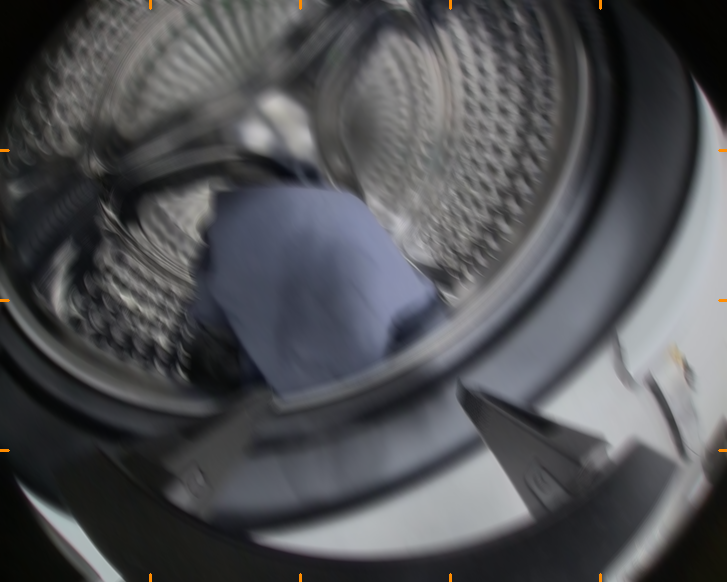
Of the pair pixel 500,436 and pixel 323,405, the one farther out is pixel 323,405.
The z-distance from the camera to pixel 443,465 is 8.9 cm.
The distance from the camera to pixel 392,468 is 8.5 cm.
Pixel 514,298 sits 11.2 cm from the camera.
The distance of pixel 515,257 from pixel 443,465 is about 14.3 cm.
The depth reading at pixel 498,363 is 10.7 cm.
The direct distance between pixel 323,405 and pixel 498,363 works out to 11.4 cm.
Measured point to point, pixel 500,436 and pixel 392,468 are 6.4 cm apart.
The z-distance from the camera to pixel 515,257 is 11.4 cm.
